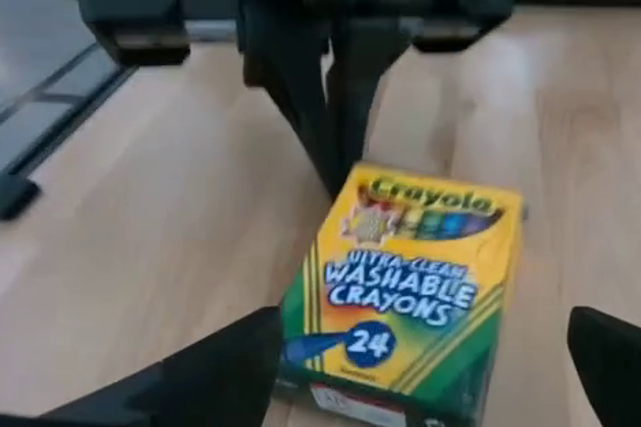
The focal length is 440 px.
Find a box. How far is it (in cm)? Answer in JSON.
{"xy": [402, 307], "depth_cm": 14.5}
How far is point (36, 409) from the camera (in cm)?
15.6
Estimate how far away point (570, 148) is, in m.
0.24
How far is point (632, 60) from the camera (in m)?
0.29
